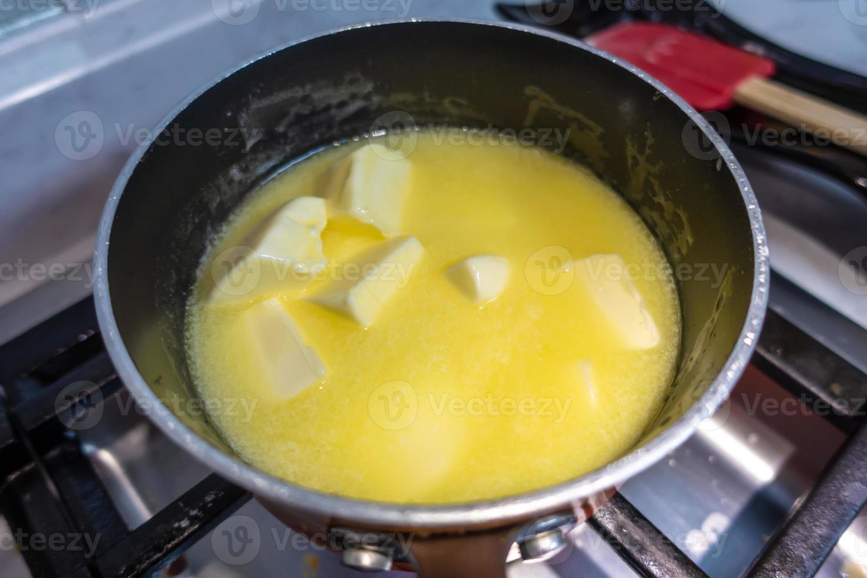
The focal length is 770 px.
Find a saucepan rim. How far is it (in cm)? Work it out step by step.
Pixel: (442, 512)
Edges: (130, 387), (754, 341)
Size in pixels = √((754 − 130)² + (387 − 341)²) = 626 px
True size ≈ 14.1 cm
Depth = focal length × true size ÷ size in pixels = 770 × 14.1 ÷ 626 = 17.3 cm
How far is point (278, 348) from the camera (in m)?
0.247
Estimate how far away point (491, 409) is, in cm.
23.8
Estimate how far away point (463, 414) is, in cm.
23.6
